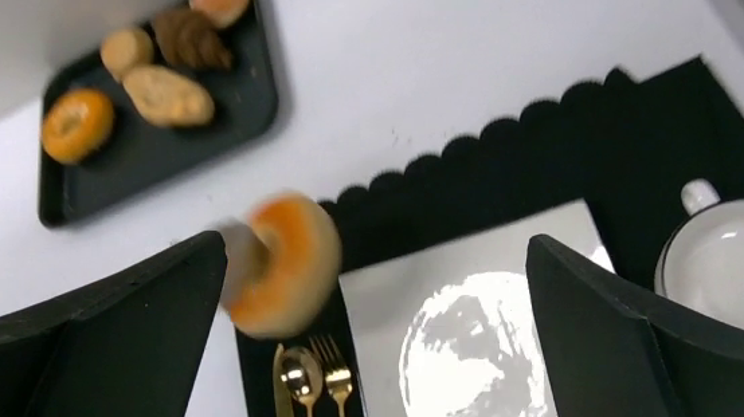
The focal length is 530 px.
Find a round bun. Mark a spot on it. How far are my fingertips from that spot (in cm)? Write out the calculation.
Where the fingertips would meet: at (372, 246), depth: about 14.9 cm
Round bun: at (78, 122), depth: about 63.5 cm
Forward = object depth - fingertip depth = 63.5 - 14.9 = 48.6 cm
Right of the fingertips: about -37.7 cm
Down from the fingertips: about -8.7 cm
Straight-line distance = sqrt(forward^2 + right^2 + down^2) = sqrt(48.6^2 + (-37.7)^2 + (-8.7)^2) = 62.1 cm
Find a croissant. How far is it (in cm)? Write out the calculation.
Pixel: (186, 35)
Edge pixels: (156, 38), (219, 38)
Apparent span = 219 - 156 = 63 px
True span: about 7.4 cm
Distance from the camera = focal length * true span / apparent span = 530 * 7.4 / 63 = 62.3 cm
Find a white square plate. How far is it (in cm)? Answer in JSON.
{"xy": [454, 380], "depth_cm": 40.0}
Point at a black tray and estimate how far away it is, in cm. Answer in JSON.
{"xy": [144, 154], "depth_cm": 62.3}
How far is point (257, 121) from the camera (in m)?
0.574
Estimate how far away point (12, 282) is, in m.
0.638
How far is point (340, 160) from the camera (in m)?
0.520
